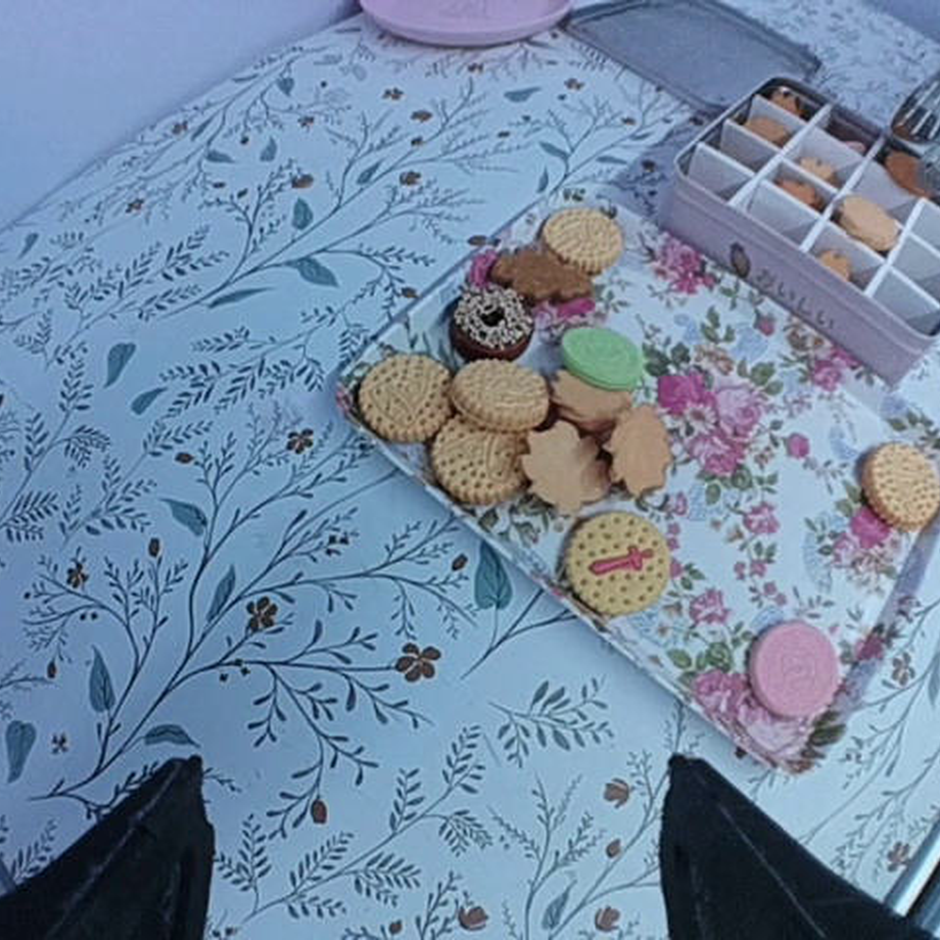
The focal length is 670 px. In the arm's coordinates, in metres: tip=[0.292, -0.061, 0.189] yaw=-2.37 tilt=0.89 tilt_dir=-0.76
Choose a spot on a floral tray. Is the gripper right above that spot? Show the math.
Floral tray: at (772, 412)
Going straight down, the gripper lands at: (460, 774)
Offset right in the image ≈ 0.168 m
Offset up in the image ≈ 0.169 m
Image right, in the arm's axes = (cos(yaw), sin(yaw)) = (cos(-2.37), sin(-2.37)) = (-0.717, -0.697)
Image up, in the arm's axes = (-sin(yaw), cos(yaw)) = (0.697, -0.717)
Move = offset right × image right + offset up × image up = 0.168 × (-0.717, -0.697) + 0.169 × (0.697, -0.717) = (-0.003, -0.238) m
Goal = tip + move = (0.292, -0.061) + (-0.003, -0.238) = (0.289, -0.299) m
Distance to move = √((-0.003)² + (-0.238)²) = 0.238 m
Lined up (within 0.02 m)? 0.238 ≥ 0.02, so no
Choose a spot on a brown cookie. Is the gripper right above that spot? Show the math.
Brown cookie: at (537, 275)
Going straight down, the gripper lands at: (460, 774)
Offset right in the image ≈ 0.047 m
Offset up in the image ≈ 0.252 m
Image right, in the arm's axes = (cos(yaw), sin(yaw)) = (cos(-2.37), sin(-2.37)) = (-0.717, -0.697)
Image up, in the arm's axes = (-sin(yaw), cos(yaw)) = (0.697, -0.717)
Move = offset right × image right + offset up × image up = 0.047 × (-0.717, -0.697) + 0.252 × (0.697, -0.717) = (0.142, -0.213) m
Goal = tip + move = (0.292, -0.061) + (0.142, -0.213) = (0.434, -0.274) m
Distance to move = √(0.142² + (-0.213)²) = 0.256 m
Lined up (within 0.02 m)? 0.256 ≥ 0.02, so no
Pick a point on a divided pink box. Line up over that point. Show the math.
Divided pink box: at (727, 206)
Going straight down, the gripper lands at: (460, 774)
Offset right in the image ≈ 0.150 m
Offset up in the image ≈ 0.267 m
Image right, in the arm's axes = (cos(yaw), sin(yaw)) = (cos(-2.37), sin(-2.37)) = (-0.717, -0.697)
Image up, in the arm's axes = (-sin(yaw), cos(yaw)) = (0.697, -0.717)
Move = offset right × image right + offset up × image up = 0.150 × (-0.717, -0.697) + 0.267 × (0.697, -0.717) = (0.079, -0.296) m
Goal = tip + move = (0.292, -0.061) + (0.079, -0.296) = (0.371, -0.357) m
Distance to move = √(0.079² + (-0.296)²) = 0.306 m
Lined up before the move (within 0.02 m)? 0.306 ≥ 0.02, so no
